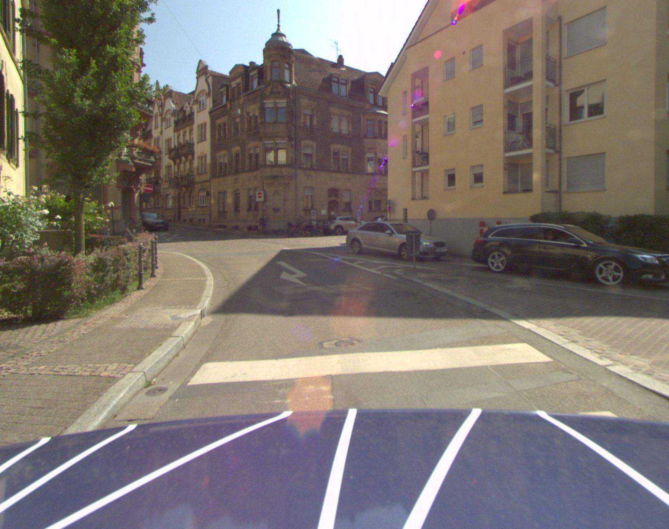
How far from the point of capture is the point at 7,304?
202 inches

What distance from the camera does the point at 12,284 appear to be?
4.98 m

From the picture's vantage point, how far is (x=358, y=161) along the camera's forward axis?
3322 cm

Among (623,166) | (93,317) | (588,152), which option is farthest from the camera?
(588,152)

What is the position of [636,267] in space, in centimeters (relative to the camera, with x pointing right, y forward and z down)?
(656, 767, 6)

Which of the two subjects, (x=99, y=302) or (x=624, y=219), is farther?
(x=624, y=219)

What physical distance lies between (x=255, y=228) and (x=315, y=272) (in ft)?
71.7

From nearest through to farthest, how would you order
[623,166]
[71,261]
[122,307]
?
[122,307], [71,261], [623,166]

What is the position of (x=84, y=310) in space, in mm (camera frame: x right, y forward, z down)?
(-3956, 6173, 696)

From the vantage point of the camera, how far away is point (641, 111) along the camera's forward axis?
11923 mm

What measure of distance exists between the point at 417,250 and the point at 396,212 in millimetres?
13577

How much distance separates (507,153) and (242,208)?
2401 centimetres

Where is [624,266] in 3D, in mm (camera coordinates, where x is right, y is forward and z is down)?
(6402, 7794, 23)

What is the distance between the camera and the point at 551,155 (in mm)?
14566

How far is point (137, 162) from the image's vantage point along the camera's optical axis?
23068 millimetres

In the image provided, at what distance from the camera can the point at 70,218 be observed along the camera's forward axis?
9775 mm

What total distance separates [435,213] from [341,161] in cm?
1562

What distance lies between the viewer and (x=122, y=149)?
9.74 m

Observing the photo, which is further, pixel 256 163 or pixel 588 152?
pixel 256 163

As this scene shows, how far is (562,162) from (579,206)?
1.93 metres

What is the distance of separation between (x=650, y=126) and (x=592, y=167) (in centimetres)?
221

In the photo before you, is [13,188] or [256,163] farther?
[256,163]

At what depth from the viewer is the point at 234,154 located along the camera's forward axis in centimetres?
3360
